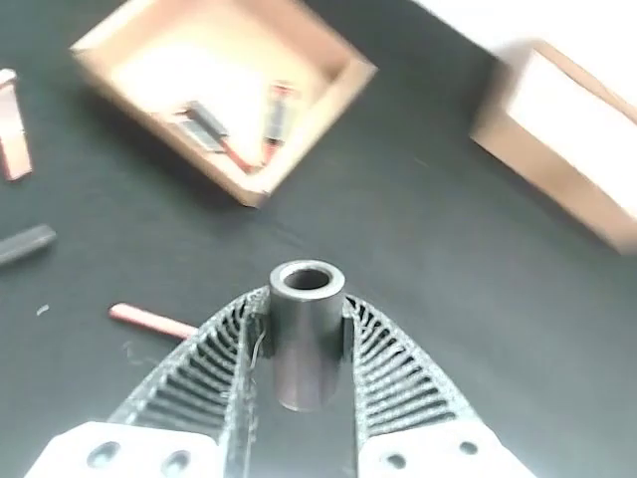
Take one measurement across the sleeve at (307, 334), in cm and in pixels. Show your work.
Actual size: about 4.4 cm
Endpoints: (304, 411), (310, 260)
Apparent size = sqrt((310 - 304)^2 + (411 - 260)^2) = 151 px
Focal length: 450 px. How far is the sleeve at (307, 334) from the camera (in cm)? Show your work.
Depth = focal length * actual size / apparent size = 450 * 4.4 / 151 = 13.1 cm
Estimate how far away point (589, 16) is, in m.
0.481
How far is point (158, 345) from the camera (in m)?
0.322
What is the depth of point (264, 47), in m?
0.412
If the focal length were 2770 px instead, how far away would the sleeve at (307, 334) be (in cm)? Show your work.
Depth = focal length * actual size / apparent size = 2770 * 4.4 / 151 = 80.7 cm
